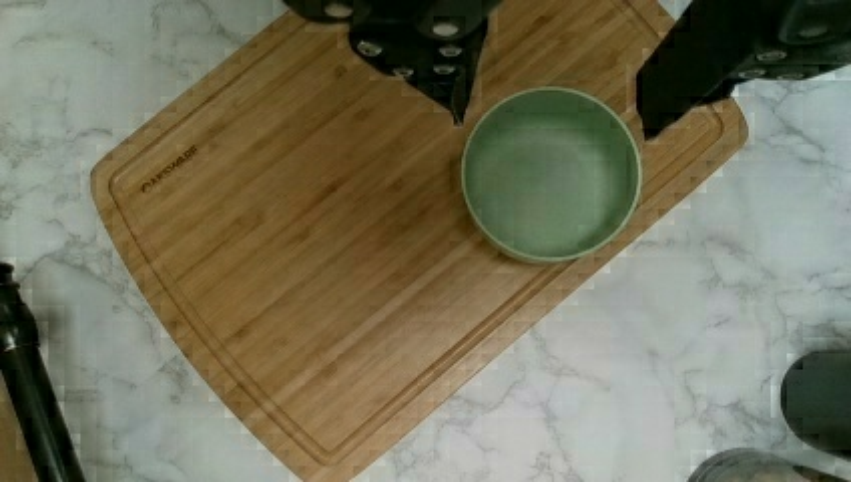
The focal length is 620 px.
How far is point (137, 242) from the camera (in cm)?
45.3
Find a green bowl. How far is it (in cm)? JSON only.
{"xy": [550, 173], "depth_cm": 44.0}
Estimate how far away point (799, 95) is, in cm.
46.5
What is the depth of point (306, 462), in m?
0.42
